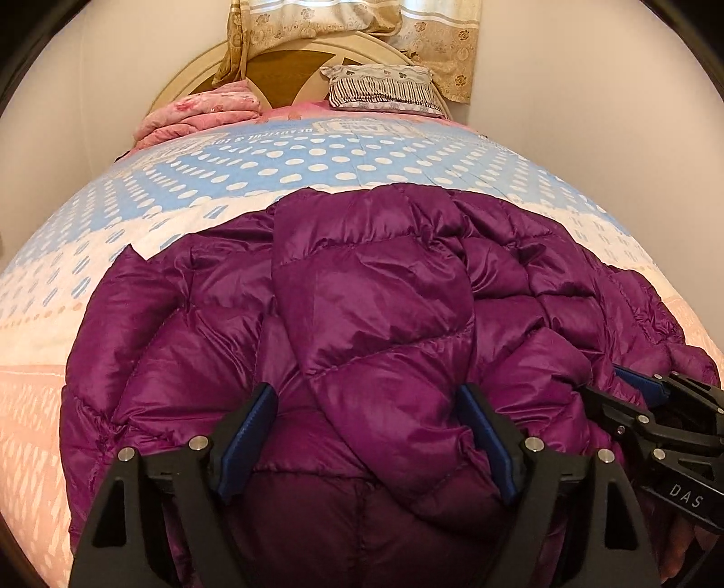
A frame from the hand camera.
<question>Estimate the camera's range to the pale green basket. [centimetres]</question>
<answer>No pale green basket in this image.</answer>
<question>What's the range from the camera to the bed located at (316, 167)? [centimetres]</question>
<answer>37.2</answer>
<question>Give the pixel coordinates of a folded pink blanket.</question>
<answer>(203, 113)</answer>
